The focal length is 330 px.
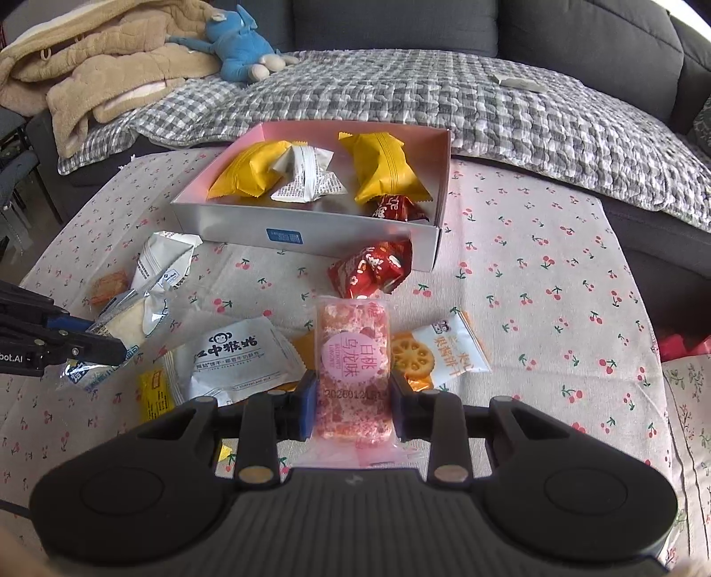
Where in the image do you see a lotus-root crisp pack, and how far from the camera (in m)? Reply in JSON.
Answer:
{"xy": [449, 351], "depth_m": 0.203}

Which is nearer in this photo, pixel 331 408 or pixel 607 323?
pixel 331 408

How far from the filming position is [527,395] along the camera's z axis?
191mm

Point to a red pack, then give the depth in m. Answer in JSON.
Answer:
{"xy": [373, 266], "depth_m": 0.226}

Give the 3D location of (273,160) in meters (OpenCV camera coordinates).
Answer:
(-0.086, -0.154, 0.329)

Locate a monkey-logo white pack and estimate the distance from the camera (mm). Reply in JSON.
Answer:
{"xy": [236, 355], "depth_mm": 189}

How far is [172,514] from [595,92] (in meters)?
0.995

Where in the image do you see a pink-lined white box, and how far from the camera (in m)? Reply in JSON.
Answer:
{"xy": [311, 227], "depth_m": 0.256}

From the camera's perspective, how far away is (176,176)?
42.4 centimetres

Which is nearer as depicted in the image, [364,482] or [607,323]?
[364,482]

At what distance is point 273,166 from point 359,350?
248 mm

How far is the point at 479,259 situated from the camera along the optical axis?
269 mm

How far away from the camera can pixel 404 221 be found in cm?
23.1

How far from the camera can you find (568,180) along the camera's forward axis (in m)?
0.334

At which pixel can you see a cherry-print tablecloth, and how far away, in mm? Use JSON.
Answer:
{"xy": [533, 266], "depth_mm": 261}

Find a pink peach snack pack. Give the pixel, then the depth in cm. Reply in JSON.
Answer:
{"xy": [353, 360], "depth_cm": 13.4}

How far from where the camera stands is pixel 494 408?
0.083 meters

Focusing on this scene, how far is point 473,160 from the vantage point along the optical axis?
38.0 cm

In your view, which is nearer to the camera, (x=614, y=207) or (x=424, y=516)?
(x=424, y=516)

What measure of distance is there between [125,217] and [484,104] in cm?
51.1

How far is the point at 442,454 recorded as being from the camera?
64 millimetres

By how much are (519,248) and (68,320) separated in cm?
38.2

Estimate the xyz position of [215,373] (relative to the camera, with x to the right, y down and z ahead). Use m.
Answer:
(-0.078, 0.041, 0.175)
